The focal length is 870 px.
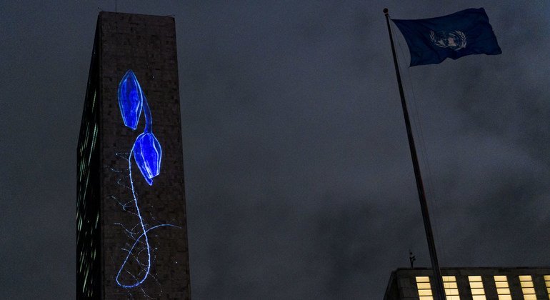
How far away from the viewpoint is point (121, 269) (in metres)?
72.9

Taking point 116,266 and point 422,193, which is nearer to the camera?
point 422,193

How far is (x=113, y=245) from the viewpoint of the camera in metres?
73.8

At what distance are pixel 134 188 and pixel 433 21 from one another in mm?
40690

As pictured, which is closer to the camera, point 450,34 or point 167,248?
point 450,34

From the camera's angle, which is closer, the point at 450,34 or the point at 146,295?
the point at 450,34

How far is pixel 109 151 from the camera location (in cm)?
7794

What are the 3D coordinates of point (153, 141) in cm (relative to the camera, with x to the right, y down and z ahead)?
(-1113, -75, 7931)

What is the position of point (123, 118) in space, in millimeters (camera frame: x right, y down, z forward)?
(-13935, -2853, 79688)

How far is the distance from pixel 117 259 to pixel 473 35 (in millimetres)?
41193

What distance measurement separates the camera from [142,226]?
75.3 meters

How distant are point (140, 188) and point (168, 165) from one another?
11.9ft

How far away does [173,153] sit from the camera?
7969 centimetres

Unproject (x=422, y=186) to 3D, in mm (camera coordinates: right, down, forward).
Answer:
(6452, 1609, 37969)

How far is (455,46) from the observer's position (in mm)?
42250

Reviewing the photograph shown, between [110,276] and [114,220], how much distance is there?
5229mm

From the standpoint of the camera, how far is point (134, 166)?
3056 inches

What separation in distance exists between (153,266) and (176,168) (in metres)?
9.76

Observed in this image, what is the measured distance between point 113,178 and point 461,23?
139ft

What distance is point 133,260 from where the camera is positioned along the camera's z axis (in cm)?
7350

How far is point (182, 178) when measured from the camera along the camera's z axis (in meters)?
78.8
